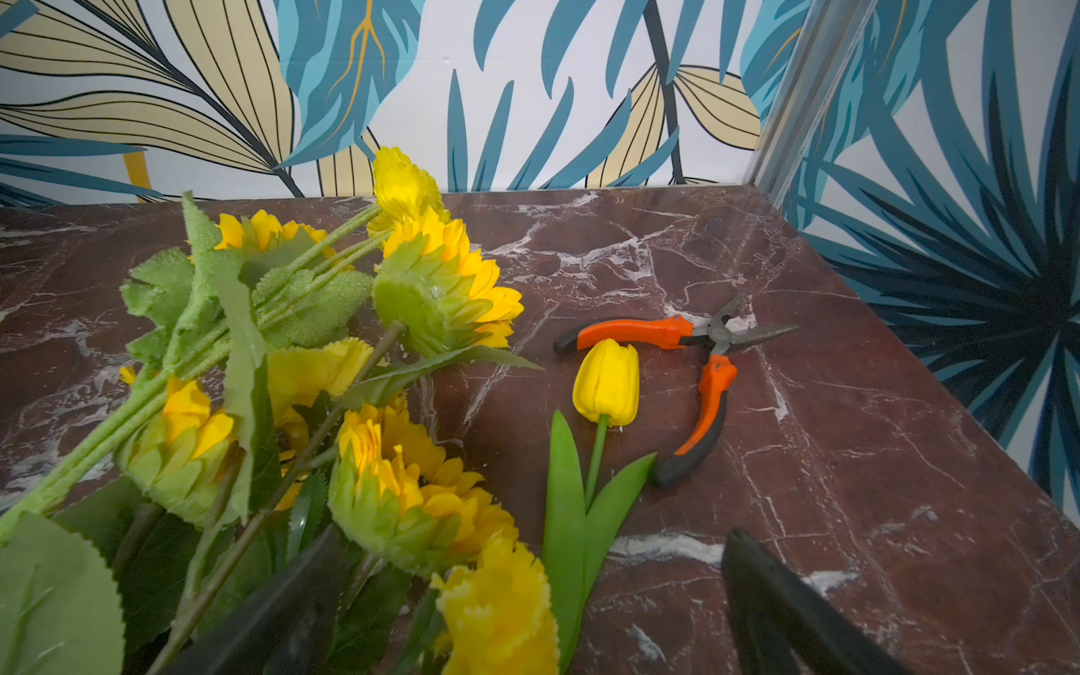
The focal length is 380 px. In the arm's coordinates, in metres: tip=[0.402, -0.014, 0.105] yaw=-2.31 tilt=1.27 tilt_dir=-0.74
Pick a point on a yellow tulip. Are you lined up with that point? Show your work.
Yellow tulip: at (609, 381)
Spot straight below the gripper: (528, 633)
Offset right in the image ≈ 0.042 m
Offset up in the image ≈ 0.098 m
Image right, in the arm's axes = (cos(yaw), sin(yaw)) = (cos(-2.31), sin(-2.31)) = (-0.674, -0.739)
Image up, in the arm's axes = (-sin(yaw), cos(yaw)) = (0.739, -0.674)
Move = offset right × image right + offset up × image up = 0.042 × (-0.674, -0.739) + 0.098 × (0.739, -0.674) = (0.044, -0.097) m
Target = tip + move = (0.402, -0.014) + (0.044, -0.097) = (0.446, -0.111) m
Length of the move = √(0.044² + (-0.097)²) = 0.107 m
Lined up (within 0.02 m)? 0.107 ≥ 0.02, so no
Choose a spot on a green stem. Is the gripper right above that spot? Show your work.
Green stem: at (602, 423)
Spot straight below the gripper: (528, 633)
Offset right in the image ≈ 0.038 m
Offset up in the image ≈ 0.082 m
Image right, in the arm's axes = (cos(yaw), sin(yaw)) = (cos(-2.31), sin(-2.31)) = (-0.674, -0.739)
Image up, in the arm's axes = (-sin(yaw), cos(yaw)) = (0.739, -0.674)
Move = offset right × image right + offset up × image up = 0.038 × (-0.674, -0.739) + 0.082 × (0.739, -0.674) = (0.035, -0.083) m
Target = tip + move = (0.402, -0.014) + (0.035, -0.083) = (0.437, -0.097) m
Length of the move = √(0.035² + (-0.083)²) = 0.090 m
Lined up (within 0.02 m)? 0.090 ≥ 0.02, so no
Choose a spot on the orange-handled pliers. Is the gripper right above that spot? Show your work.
Orange-handled pliers: at (673, 333)
Spot straight below the gripper: (528, 633)
Offset right in the image ≈ 0.092 m
Offset up in the image ≈ 0.147 m
Image right, in the arm's axes = (cos(yaw), sin(yaw)) = (cos(-2.31), sin(-2.31)) = (-0.674, -0.739)
Image up, in the arm's axes = (-sin(yaw), cos(yaw)) = (0.739, -0.674)
Move = offset right × image right + offset up × image up = 0.092 × (-0.674, -0.739) + 0.147 × (0.739, -0.674) = (0.047, -0.167) m
Target = tip + move = (0.402, -0.014) + (0.047, -0.167) = (0.449, -0.181) m
Length of the move = √(0.047² + (-0.167)²) = 0.173 m
Lined up (within 0.02 m)? 0.173 ≥ 0.02, so no
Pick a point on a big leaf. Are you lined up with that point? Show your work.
Big leaf: at (249, 409)
Spot straight below the gripper: (528, 633)
Offset right in the image ≈ -0.102 m
Offset up in the image ≈ 0.045 m
Image right, in the arm's axes = (cos(yaw), sin(yaw)) = (cos(-2.31), sin(-2.31)) = (-0.674, -0.739)
Image up, in the arm's axes = (-sin(yaw), cos(yaw)) = (0.739, -0.674)
Move = offset right × image right + offset up × image up = -0.102 × (-0.674, -0.739) + 0.045 × (0.739, -0.674) = (0.102, 0.045) m
Target = tip + move = (0.402, -0.014) + (0.102, 0.045) = (0.504, 0.031) m
Length of the move = √(0.102² + 0.045²) = 0.111 m
Lined up (within 0.02 m)? 0.111 ≥ 0.02, so no
